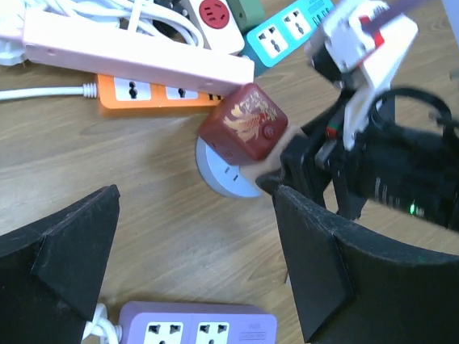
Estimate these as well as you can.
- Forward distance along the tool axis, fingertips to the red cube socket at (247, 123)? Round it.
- 12 cm
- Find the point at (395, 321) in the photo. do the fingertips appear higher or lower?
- Higher
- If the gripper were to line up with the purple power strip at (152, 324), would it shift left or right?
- Left
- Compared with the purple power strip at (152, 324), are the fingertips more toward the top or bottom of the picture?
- Top
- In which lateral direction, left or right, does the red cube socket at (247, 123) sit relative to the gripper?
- Right
